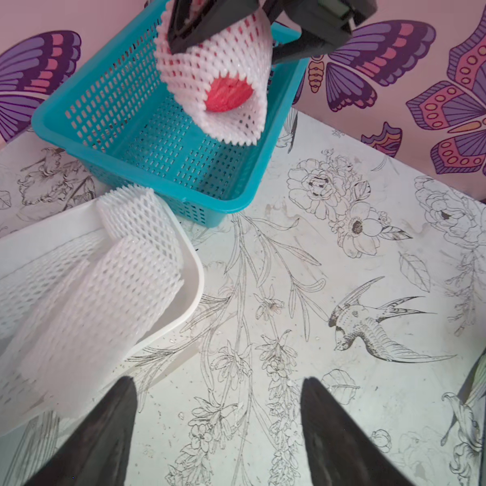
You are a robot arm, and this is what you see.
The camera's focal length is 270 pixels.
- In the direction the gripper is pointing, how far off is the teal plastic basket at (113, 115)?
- 14.5 inches in the pointing direction.
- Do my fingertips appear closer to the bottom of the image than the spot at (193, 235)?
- Yes.
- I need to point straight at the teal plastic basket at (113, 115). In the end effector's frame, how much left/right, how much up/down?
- It's 6.1 inches to the left and 2.3 inches up in the gripper's frame.
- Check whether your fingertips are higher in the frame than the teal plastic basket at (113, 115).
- No.
